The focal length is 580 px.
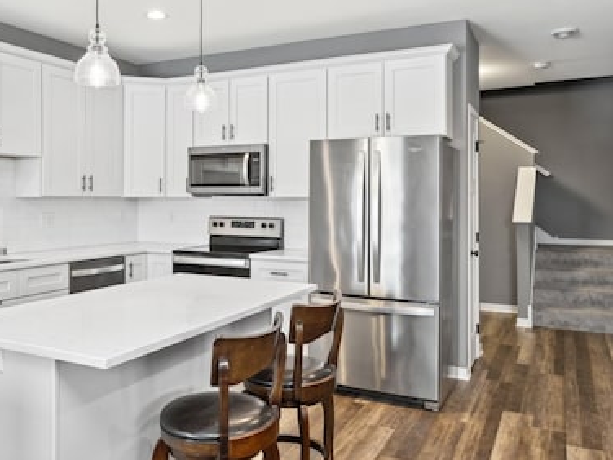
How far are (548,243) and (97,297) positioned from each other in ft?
22.3

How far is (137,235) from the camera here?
18.7 feet

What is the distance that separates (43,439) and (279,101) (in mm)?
3418

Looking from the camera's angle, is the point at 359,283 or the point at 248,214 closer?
the point at 359,283

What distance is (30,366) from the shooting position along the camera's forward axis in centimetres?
176

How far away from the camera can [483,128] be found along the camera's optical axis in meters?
7.11

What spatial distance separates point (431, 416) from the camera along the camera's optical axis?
3.76 m

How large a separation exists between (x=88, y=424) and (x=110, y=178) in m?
3.43

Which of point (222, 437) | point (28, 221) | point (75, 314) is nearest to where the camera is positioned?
point (222, 437)

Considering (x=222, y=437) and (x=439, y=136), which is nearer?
(x=222, y=437)

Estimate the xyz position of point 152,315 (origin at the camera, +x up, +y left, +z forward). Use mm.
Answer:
(-322, 582, 2137)

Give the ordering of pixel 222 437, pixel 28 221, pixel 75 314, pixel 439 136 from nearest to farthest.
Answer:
1. pixel 222 437
2. pixel 75 314
3. pixel 439 136
4. pixel 28 221

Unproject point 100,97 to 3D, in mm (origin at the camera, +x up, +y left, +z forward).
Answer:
(1145, 1778, 4787)

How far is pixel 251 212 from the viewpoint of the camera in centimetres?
522

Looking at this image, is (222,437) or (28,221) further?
(28,221)

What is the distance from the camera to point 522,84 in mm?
7060

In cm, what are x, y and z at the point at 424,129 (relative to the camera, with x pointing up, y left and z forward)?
(72, -84, 421)

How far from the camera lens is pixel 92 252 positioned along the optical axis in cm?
452

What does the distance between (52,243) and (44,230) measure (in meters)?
0.14

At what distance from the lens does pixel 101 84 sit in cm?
219

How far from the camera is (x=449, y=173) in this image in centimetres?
406

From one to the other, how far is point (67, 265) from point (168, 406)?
7.99 feet

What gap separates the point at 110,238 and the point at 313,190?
2.31 m
